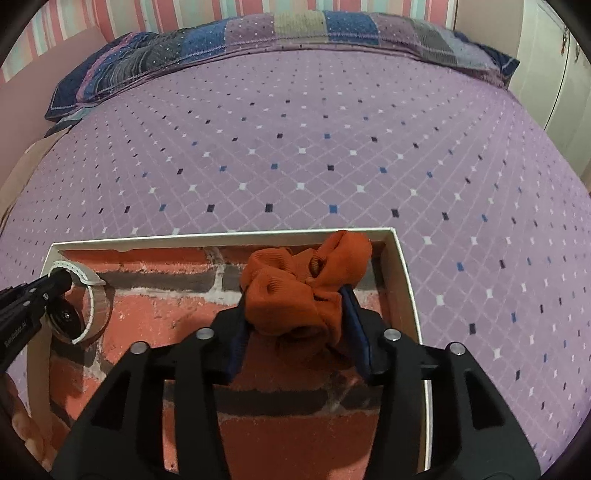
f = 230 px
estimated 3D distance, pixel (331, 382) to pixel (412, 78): 57.9 cm
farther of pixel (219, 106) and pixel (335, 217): pixel (219, 106)
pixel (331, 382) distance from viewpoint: 11.5 cm
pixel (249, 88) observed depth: 34.2 cm
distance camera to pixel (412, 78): 38.2 cm
